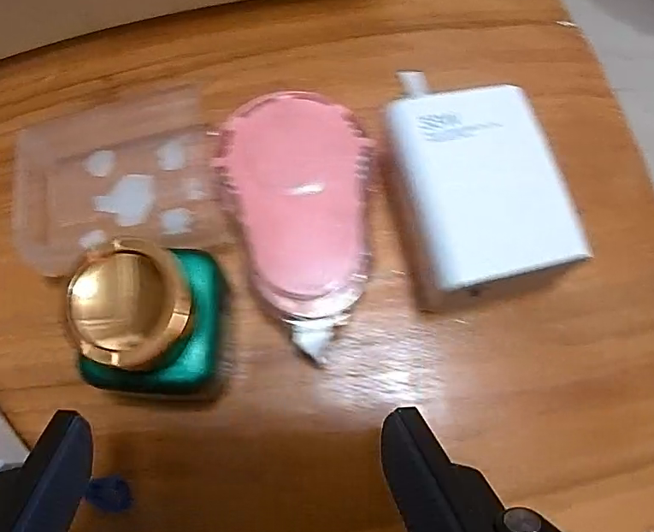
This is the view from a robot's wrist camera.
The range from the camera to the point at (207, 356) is 120 millimetres.
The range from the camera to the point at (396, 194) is 151 millimetres.
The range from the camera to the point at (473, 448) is 135 millimetres.
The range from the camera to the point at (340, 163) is 144 millimetres.
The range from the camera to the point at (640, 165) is 163 millimetres.
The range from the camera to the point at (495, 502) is 84 millimetres.
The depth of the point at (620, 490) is 131 millimetres.
